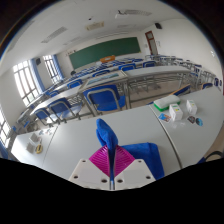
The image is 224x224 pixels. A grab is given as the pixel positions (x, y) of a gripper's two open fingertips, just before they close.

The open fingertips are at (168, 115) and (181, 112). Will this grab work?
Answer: Yes

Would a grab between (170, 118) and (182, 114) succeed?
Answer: Yes

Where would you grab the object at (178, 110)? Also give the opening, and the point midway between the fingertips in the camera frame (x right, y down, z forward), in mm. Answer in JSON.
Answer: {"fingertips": [[168, 109], [182, 118]], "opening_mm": 90, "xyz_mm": [297, 9, 333]}

